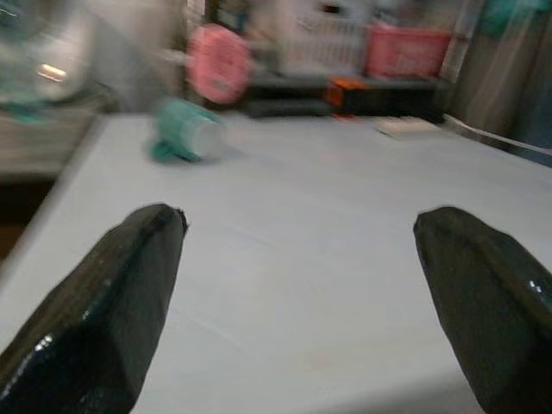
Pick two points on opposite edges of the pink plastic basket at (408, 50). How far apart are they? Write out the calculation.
Actual size ≈ 12.5 cm
Edge pixels: (407, 77), (410, 28)
Size in the image = sqrt((410 - 407)^2 + (77 - 28)^2) = 49 px
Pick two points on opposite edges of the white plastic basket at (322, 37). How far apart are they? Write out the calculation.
Actual size ≈ 22.5 cm
Edge pixels: (277, 37), (366, 37)
Size in the image = 366 - 277 = 89 px
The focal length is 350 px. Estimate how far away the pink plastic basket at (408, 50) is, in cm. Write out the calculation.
Depth = focal length * actual size / size in the image = 350 * 12.5 / 49 = 89.3 cm
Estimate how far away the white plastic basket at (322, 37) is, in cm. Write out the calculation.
Depth = focal length * actual size / size in the image = 350 * 22.5 / 89 = 88.5 cm
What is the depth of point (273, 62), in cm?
86.2
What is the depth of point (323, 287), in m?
0.28
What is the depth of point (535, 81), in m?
0.84
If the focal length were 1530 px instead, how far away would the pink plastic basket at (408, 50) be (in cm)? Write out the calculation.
Depth = focal length * actual size / size in the image = 1530 * 12.5 / 49 = 390.3 cm
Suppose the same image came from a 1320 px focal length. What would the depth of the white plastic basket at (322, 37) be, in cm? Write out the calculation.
Depth = focal length * actual size / size in the image = 1320 * 22.5 / 89 = 333.7 cm
